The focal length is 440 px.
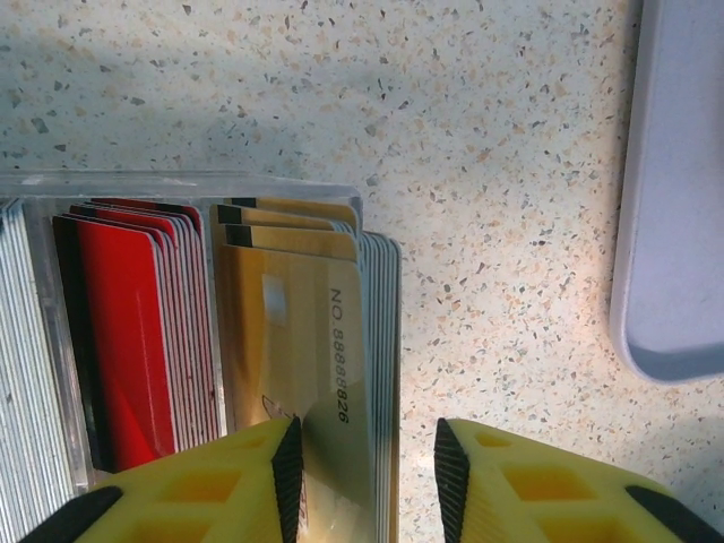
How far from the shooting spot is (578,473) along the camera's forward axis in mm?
66

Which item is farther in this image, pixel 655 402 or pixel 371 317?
pixel 655 402

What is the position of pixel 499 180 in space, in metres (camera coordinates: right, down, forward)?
(0.051, -0.036, 0.167)

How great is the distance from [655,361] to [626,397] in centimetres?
2.3

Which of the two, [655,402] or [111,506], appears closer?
[111,506]

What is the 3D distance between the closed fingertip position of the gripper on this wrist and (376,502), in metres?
0.012

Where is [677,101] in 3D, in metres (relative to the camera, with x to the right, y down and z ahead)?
(0.120, -0.067, 0.168)

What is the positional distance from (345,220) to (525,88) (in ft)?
0.389

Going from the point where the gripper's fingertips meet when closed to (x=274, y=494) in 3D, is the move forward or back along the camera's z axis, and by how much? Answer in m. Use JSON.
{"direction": "back", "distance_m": 0.024}

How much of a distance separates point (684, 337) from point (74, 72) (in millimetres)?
260

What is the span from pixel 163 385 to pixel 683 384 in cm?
23.6

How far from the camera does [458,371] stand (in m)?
0.183

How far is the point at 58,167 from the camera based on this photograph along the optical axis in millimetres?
133

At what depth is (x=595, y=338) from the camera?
0.643 feet

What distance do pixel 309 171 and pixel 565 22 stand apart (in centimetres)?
10.7

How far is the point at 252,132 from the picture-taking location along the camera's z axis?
0.471 ft

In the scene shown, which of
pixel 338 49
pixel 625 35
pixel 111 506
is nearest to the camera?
pixel 111 506

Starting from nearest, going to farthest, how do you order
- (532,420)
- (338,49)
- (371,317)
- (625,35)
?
(371,317) < (338,49) < (625,35) < (532,420)

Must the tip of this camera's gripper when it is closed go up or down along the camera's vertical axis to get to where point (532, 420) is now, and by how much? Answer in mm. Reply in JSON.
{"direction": "down", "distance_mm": 30}

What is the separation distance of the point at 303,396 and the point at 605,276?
15.4 centimetres

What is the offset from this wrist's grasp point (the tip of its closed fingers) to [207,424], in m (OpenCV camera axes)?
(-0.037, -0.001, 0.008)

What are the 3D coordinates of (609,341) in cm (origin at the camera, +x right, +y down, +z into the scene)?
(11.1, 2.9, 19.8)

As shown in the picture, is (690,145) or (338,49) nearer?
(338,49)

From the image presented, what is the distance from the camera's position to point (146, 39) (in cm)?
13.0

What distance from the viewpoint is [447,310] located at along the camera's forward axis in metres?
0.175

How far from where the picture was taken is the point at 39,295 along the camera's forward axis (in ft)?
0.302

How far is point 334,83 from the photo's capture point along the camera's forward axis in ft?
0.477
